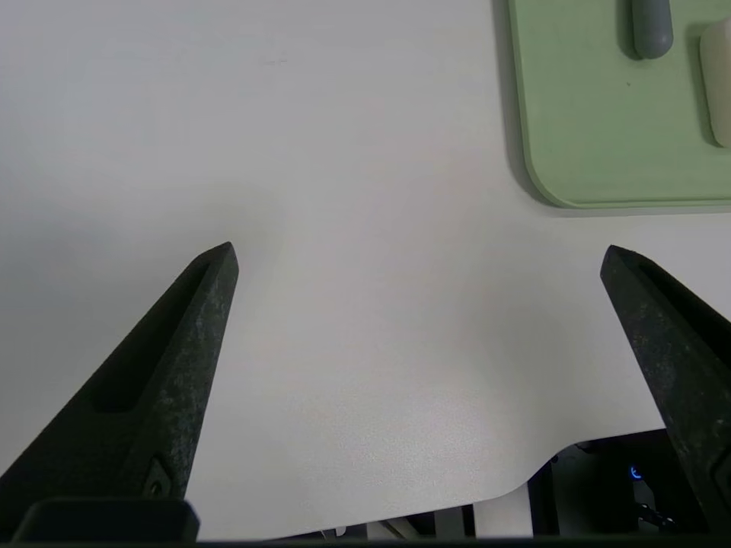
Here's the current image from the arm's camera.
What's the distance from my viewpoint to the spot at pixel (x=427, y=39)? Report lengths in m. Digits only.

0.300

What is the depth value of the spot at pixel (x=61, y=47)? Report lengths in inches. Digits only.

10.3

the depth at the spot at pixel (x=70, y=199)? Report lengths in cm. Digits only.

25.4

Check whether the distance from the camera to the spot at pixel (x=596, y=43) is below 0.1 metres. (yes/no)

no

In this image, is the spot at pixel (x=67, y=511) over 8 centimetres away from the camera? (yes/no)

no

